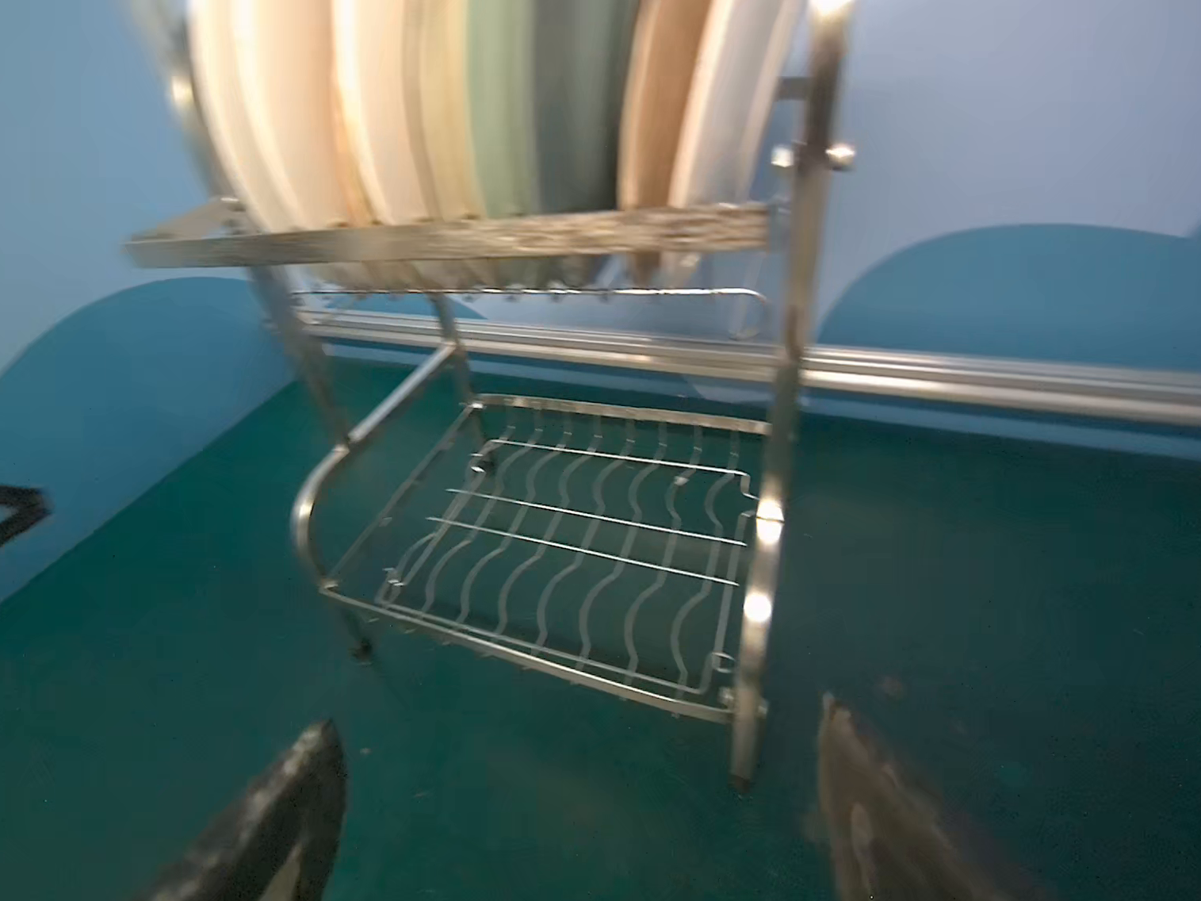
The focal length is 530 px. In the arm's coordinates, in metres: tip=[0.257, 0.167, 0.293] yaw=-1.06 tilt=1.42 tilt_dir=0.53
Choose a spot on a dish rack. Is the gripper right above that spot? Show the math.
Dish rack: pixel (571, 543)
Where the gripper would land: below the picture
Offset right in the picture ≈ -0.032 m
Offset up in the picture ≈ 0.310 m
Picture right, in the arm's axes = (cos(yaw), sin(yaw)) = (cos(-1.06), sin(-1.06)) = (0.489, -0.872)
Picture up, in the arm's axes = (-sin(yaw), cos(yaw)) = (0.872, 0.489)
Move = offset right × picture right + offset up × picture up = -0.032 × (0.489, -0.872) + 0.310 × (0.872, 0.489) = (0.255, 0.179) m
New position = tip + move = (0.257, 0.167) + (0.255, 0.179) = (0.512, 0.346) m
Length of the move = √(0.255² + 0.179²) = 0.312 m
Lined up (within 0.02 m)? 0.312 ≥ 0.02, so no
